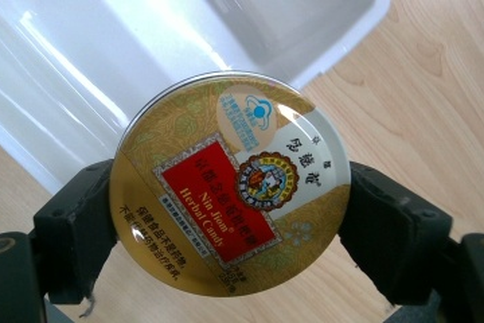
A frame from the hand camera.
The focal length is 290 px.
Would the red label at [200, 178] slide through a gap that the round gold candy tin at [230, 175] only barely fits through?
Yes

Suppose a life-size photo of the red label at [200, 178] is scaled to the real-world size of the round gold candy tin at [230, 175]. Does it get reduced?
No

